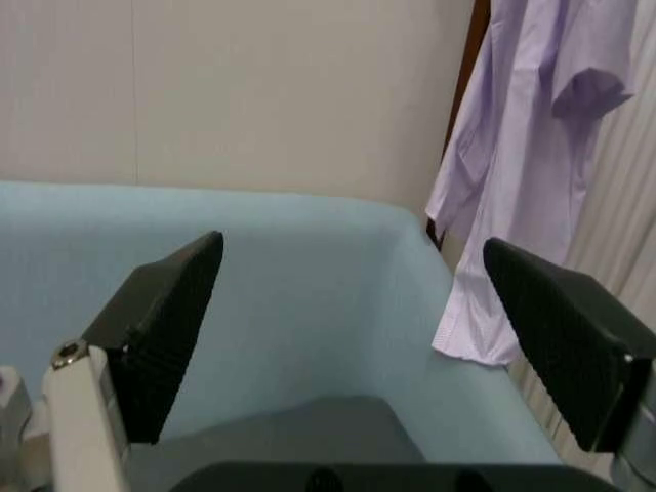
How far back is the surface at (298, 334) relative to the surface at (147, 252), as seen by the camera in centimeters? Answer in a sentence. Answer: The camera's distance to the surface at (298, 334) is greater than its distance to the surface at (147, 252) by 17.2cm.
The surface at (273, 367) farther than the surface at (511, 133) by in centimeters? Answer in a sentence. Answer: The surface at (273, 367) sits deeper in the scene than the surface at (511, 133), by 22.1cm.
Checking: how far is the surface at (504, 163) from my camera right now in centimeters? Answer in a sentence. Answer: The z-distance from the camera to the surface at (504, 163) is 56.4cm.
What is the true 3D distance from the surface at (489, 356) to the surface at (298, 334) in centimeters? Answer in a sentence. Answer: The direct distance between the surface at (489, 356) and the surface at (298, 334) works out to 40.0cm.
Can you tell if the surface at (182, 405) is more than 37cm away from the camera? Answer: Yes.
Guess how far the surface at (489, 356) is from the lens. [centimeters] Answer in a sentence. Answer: The surface at (489, 356) lies at roughly 62.3cm from the camera.
